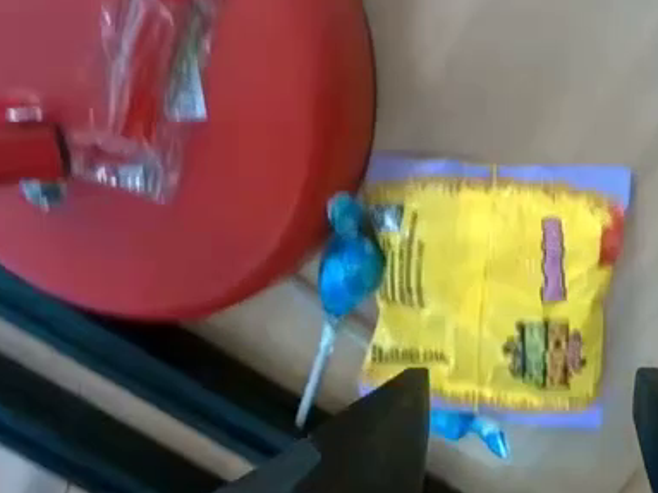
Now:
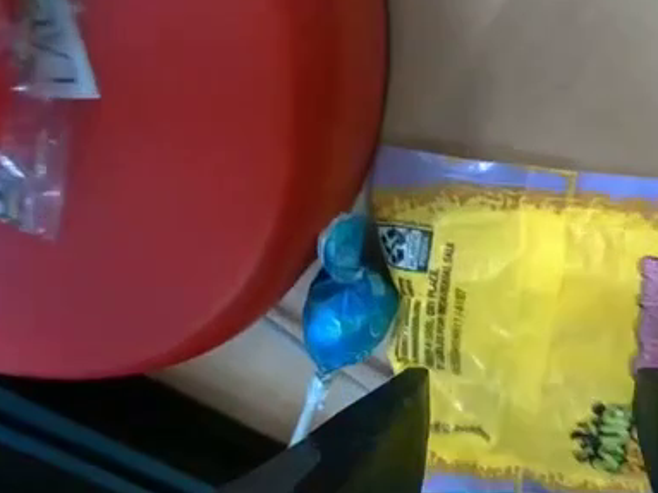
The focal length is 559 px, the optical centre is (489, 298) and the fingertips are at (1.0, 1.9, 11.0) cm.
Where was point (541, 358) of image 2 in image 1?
[478, 292]
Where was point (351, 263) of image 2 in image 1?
[350, 226]
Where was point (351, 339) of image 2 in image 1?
[351, 282]
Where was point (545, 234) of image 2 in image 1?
[477, 204]
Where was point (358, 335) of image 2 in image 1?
[355, 280]
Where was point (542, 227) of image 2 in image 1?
[475, 200]
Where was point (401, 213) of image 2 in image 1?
[384, 197]
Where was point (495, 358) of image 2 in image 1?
[447, 292]
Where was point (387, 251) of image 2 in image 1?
[374, 222]
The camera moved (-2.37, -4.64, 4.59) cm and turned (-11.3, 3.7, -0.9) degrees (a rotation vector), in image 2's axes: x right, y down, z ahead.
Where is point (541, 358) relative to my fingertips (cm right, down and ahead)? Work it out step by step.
In image 1: (478, 292)
Lens distortion: small
Without the rotation = (478, 292) rotated by (11.3, -3.7, 0.9) degrees = (442, 179)
Shift in y = 179 - 358 = -179 px
Pixels from centre = 179 - 298 = -119 px
Depth = (focal length * move down - pixels from centre * move ahead) / shift = (559 * (-4.64) - (-119) * 4.59) / (-179) = (-2593.76 - (-546.21)) / (-179) = -2047.55 / (-179) = 11.4 cm
Right of the camera = (x - centre x) * depth / focal length = (541 - 489) * 11.4 / 559 = 1.1 cm
Down from the camera = (y - centre y) * depth / focal length = (358 - 298) * 11.4 / 559 = 1.2 cm
From the fingertips = (right, down, depth) - fingertips = (1.1, 1.2, 11.4) - (1.0, 1.9, 11.0) = (0.1, -0.7, 0.4) cm
Between the fingers? maybe
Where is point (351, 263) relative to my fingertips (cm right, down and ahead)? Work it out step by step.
In image 1: (350, 226)
Lens distortion: small
Without the rotation = (350, 226) rotated by (11.3, -3.7, 0.9) degrees = (305, 104)
Shift in y = 104 - 263 = -159 px
Pixels from centre = 104 - 298 = -194 px
Depth = (focal length * move down - pixels from centre * move ahead) / shift = (559 * (-4.64) - (-194) * 4.59) / (-159) = (-2593.76 - (-890.46)) / (-159) = -1703.3 / (-159) = 10.7 cm
Right of the camera = (x - centre x) * depth / focal length = (351 - 489) * 10.7 / 559 = -2.6 cm
Down from the camera = (y - centre y) * depth / focal length = (263 - 298) * 10.7 / 559 = -0.7 cm
From the fingertips = (right, down, depth) - fingertips = (-2.6, -0.7, 10.7) - (1.0, 1.9, 11.0) = (-3.6, -2.6, -0.3) cm
Between the fingers? no
